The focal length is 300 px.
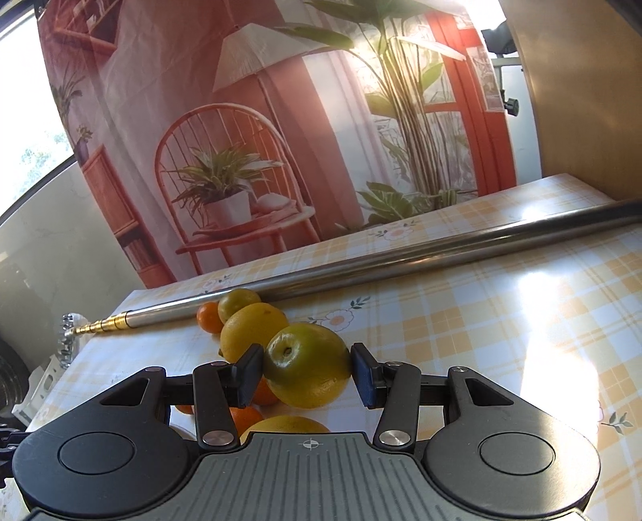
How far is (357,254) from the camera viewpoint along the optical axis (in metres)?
0.368

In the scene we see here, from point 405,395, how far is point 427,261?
218 millimetres

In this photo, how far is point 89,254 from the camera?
1070mm

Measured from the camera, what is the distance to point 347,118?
0.573m

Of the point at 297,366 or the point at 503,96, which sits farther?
the point at 503,96

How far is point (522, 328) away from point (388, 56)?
1.857ft

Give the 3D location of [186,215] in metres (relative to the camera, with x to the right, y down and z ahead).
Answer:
(-0.354, -0.190, 0.815)

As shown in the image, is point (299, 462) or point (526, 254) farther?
point (526, 254)

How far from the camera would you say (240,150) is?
66.8cm

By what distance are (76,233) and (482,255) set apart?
141.6cm

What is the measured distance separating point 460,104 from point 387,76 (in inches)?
6.34

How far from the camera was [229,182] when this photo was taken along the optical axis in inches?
28.50

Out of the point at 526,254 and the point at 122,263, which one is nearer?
the point at 526,254

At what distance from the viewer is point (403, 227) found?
15.16 inches

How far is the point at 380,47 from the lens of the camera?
0.459 meters

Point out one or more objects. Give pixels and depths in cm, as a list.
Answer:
- yellow-green round citrus [308, 365]: 12.2 cm

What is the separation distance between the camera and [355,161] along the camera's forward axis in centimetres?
62.8

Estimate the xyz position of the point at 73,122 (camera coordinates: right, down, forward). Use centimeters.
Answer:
(-80.6, -54.5, 68.3)
